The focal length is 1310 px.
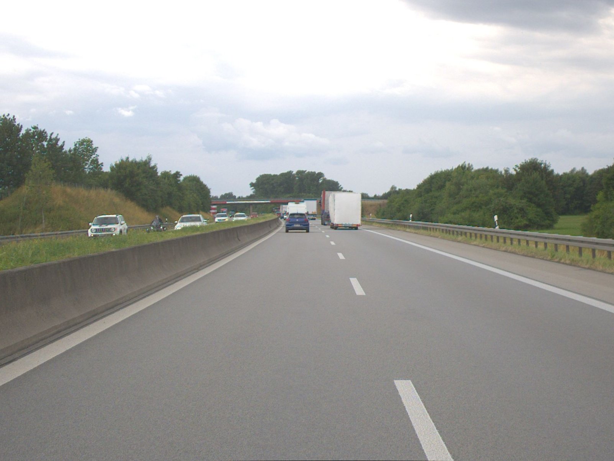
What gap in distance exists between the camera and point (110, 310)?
19272 millimetres

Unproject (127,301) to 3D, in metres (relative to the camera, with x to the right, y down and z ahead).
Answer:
(-2.83, 1.11, 20.76)

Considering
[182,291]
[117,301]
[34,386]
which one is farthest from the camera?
[182,291]

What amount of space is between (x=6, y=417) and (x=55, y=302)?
673 cm

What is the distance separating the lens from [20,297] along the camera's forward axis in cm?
1471

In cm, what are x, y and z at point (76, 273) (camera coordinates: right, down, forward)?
(-312, 58, 1787)

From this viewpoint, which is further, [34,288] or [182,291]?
[182,291]

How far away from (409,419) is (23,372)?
4.34 metres

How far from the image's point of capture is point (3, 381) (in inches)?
455

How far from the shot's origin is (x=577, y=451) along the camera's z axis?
8135mm

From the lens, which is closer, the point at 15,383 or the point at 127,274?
the point at 15,383

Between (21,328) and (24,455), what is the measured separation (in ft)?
20.4

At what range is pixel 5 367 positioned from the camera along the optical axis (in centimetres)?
1259

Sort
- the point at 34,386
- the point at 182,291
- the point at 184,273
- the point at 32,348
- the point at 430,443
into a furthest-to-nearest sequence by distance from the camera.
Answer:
the point at 184,273
the point at 182,291
the point at 32,348
the point at 34,386
the point at 430,443

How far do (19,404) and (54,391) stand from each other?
0.71 metres

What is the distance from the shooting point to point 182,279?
92.3ft

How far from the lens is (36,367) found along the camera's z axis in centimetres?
1261

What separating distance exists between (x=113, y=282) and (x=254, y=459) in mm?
12901

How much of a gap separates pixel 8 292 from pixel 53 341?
1.00 meters

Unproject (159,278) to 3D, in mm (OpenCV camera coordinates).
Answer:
(-2812, 914, 25124)

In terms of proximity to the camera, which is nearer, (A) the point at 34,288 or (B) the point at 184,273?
(A) the point at 34,288

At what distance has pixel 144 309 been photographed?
19.4 metres

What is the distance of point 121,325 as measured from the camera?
56.4ft
